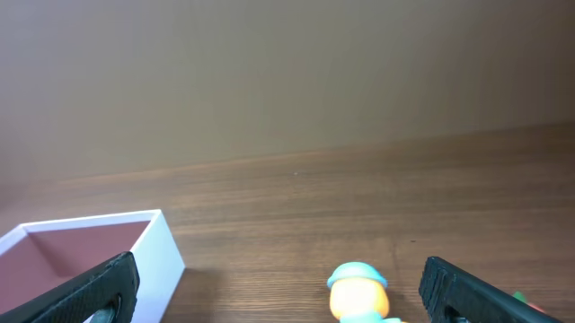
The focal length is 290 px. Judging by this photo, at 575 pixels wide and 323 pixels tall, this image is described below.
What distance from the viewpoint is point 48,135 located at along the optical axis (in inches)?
26.81

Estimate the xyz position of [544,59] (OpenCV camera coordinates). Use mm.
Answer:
(467, -181, 519)

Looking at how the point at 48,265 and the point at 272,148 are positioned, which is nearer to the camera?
the point at 48,265

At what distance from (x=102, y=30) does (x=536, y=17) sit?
30.92 inches

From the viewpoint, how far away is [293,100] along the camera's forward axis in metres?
0.59

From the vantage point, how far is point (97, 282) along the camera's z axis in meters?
0.07

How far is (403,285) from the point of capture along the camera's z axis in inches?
11.74

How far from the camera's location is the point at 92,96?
0.63 metres

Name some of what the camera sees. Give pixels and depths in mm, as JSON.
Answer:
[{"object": "duck", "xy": [358, 292], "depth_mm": 254}]

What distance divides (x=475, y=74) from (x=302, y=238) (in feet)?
1.48

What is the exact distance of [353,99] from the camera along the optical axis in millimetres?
582

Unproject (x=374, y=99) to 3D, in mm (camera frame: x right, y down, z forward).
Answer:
(177, -122, 578)

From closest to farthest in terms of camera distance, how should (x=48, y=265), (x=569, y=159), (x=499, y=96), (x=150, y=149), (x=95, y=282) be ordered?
1. (x=95, y=282)
2. (x=48, y=265)
3. (x=569, y=159)
4. (x=499, y=96)
5. (x=150, y=149)

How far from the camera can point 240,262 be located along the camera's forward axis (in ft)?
1.20

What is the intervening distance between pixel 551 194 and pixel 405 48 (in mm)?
320

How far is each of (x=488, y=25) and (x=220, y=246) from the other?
0.58 meters

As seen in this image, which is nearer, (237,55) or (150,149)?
(237,55)

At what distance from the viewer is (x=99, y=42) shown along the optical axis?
0.57 meters
